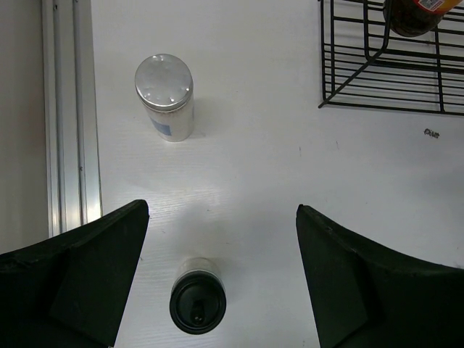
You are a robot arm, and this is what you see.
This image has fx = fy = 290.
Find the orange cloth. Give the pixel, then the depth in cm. not found
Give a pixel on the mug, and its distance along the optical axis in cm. not in this picture
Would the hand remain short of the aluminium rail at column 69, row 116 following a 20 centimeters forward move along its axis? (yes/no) yes
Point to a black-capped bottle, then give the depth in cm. column 197, row 304, 30.0 centimeters
